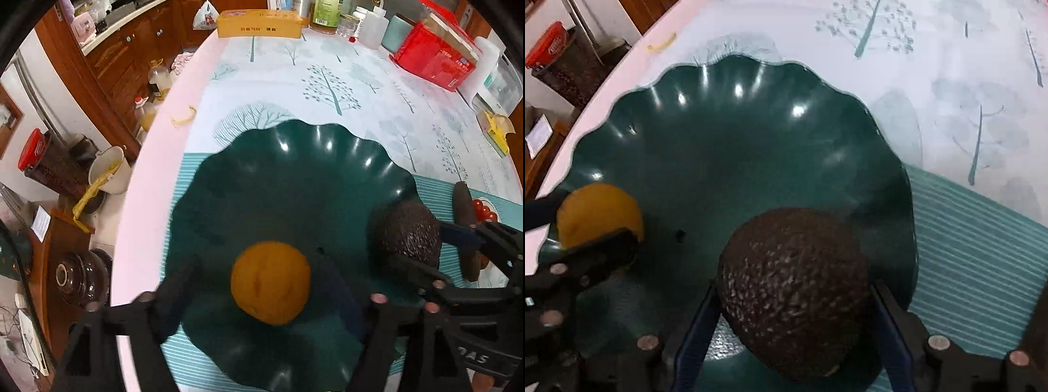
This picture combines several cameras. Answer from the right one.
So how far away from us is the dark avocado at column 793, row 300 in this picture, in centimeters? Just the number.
8.5
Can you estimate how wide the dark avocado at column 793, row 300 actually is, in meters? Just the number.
0.054
